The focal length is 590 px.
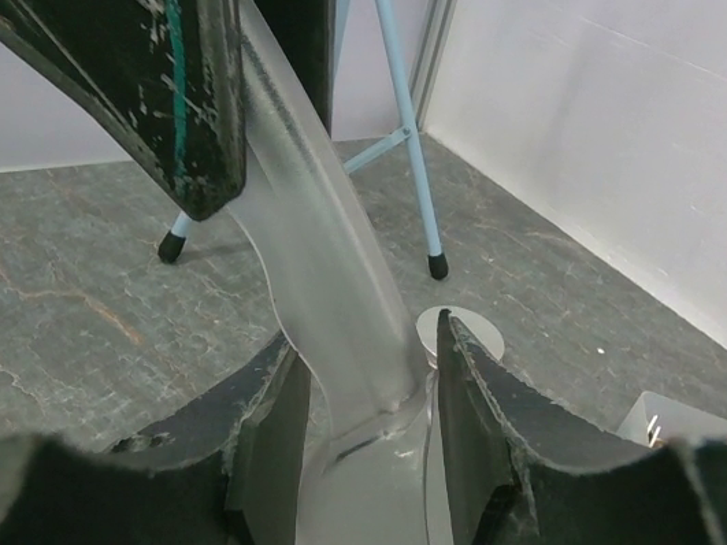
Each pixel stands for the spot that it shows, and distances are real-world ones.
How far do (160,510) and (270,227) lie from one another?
0.079 meters

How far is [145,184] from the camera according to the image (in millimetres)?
651

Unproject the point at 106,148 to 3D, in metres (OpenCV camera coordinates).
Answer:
(-0.316, -0.153, 0.733)

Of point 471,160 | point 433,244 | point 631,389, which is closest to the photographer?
point 631,389

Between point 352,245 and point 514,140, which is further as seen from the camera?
point 514,140

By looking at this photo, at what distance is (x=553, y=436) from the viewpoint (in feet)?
0.243

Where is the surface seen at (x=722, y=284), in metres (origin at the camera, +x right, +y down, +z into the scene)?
(0.396, 0.013, 0.637)

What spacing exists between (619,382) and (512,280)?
0.157 meters

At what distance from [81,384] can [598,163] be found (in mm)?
622

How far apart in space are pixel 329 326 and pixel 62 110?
0.686 m

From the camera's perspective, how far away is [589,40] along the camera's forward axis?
0.712 m

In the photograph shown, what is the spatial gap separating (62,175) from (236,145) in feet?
1.983

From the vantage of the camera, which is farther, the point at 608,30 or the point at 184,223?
the point at 608,30

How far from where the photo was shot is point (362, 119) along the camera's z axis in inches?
36.22

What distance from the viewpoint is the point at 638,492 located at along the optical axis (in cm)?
4.0

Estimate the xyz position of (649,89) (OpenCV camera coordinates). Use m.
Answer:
(0.329, -0.210, 0.663)

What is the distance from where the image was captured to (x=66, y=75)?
10.8cm

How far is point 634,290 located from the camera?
676mm

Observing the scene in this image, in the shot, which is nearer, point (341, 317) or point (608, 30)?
point (341, 317)

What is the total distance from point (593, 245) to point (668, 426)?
1.080ft

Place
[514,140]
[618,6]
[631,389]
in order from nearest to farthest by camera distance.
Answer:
1. [631,389]
2. [618,6]
3. [514,140]

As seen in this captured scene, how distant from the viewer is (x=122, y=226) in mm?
582

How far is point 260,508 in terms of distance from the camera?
3.19 inches
